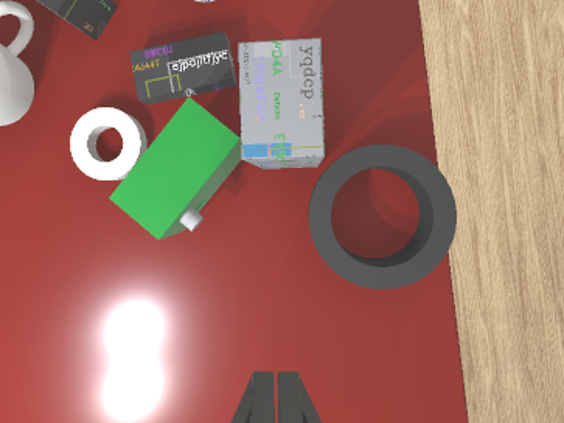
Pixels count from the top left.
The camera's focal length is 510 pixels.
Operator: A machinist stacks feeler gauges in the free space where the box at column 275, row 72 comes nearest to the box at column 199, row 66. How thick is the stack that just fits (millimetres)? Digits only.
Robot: 21
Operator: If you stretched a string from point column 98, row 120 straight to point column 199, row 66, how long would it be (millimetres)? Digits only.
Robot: 99
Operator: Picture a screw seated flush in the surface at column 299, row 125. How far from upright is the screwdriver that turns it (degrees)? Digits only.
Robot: 0
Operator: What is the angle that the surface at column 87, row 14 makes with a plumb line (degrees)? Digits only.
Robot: 0
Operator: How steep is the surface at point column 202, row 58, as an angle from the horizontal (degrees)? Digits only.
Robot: 0
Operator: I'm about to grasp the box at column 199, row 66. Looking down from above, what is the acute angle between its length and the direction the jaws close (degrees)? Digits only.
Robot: 11
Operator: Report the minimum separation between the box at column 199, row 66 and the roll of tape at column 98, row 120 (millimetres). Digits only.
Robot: 17
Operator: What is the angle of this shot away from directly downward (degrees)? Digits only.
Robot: 4
